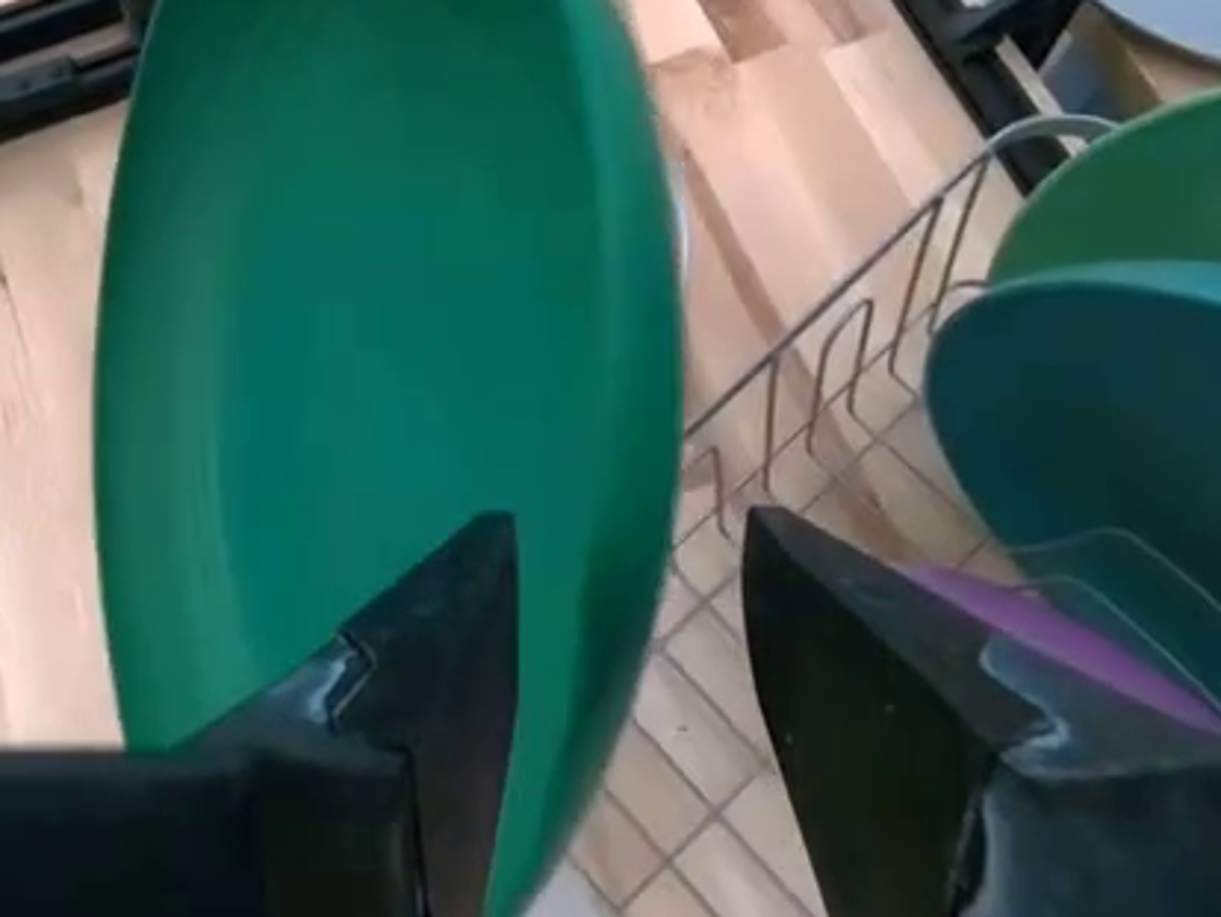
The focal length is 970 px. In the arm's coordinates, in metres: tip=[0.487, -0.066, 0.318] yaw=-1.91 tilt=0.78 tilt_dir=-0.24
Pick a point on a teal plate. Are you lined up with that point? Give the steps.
Teal plate: at (1192, 440)
Where the gripper would land if lowered straight down: (637, 587)
Gap right in the image ~ 0.169 m
Gap up in the image ~ 0.081 m
Image right, in the arm's axes = (cos(yaw), sin(yaw)) = (cos(-1.91), sin(-1.91)) = (-0.333, -0.943)
Image up, in the arm's axes = (-sin(yaw), cos(yaw)) = (0.943, -0.333)
Move = gap right * image right + gap up * image up = 0.169 * (-0.333, -0.943) + 0.081 * (0.943, -0.333) = (0.020, -0.186) m
Target = tip + move = (0.487, -0.066) + (0.020, -0.186) = (0.507, -0.252) m
Distance to move = sqrt(0.020**2 + (-0.186)**2) = 0.187 m
Lined up (within 0.02 m)? 0.187 >= 0.02, so no
